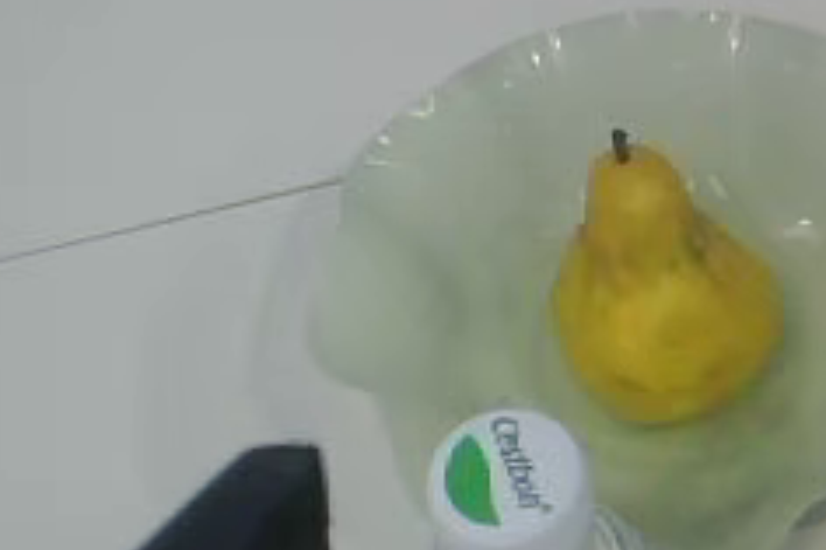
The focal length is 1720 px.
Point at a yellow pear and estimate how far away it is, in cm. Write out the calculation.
Pixel: (663, 299)
Opposite edges: (580, 225), (740, 396)
Span in pixels = sqrt((740 - 580)**2 + (396 - 225)**2) = 234 px
Physical span ~ 7.2 cm
Depth = focal length * physical span / span in pixels = 1720 * 7.2 / 234 = 52.9 cm
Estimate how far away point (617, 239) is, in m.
0.513
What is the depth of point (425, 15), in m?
0.692
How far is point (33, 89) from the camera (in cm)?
67.5
